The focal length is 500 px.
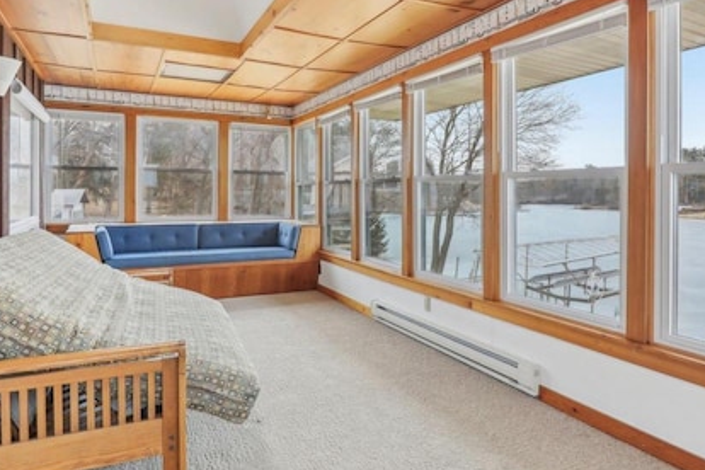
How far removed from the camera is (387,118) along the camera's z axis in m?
4.71

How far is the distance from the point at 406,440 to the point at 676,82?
82.0 inches

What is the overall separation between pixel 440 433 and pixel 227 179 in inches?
194

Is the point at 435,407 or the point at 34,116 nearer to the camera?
the point at 435,407

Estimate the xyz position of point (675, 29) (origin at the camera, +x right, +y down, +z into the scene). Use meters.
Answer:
(1.48, -0.94, 2.07)

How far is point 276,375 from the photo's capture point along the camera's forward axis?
130 inches

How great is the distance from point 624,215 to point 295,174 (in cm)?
506

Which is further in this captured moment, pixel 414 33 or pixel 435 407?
pixel 414 33

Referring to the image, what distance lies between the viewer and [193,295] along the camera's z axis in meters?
3.40

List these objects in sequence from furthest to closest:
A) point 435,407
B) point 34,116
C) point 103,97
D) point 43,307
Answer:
point 103,97 > point 34,116 > point 435,407 > point 43,307

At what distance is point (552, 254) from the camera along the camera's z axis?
2.94m

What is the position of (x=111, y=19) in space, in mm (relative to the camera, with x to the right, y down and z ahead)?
(-1777, -1623, 3865)

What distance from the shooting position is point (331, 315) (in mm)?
4776

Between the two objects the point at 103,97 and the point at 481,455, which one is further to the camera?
the point at 103,97

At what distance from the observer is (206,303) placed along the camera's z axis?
3223mm

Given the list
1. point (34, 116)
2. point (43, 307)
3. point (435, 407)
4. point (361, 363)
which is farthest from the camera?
point (34, 116)

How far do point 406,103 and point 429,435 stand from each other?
8.74ft

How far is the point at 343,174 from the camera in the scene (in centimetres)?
563

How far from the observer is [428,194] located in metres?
4.10

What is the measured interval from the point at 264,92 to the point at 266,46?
196 cm

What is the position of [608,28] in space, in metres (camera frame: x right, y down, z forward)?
(1.28, -1.04, 2.30)

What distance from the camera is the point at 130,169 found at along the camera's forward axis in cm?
619

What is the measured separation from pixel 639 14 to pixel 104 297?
297 cm
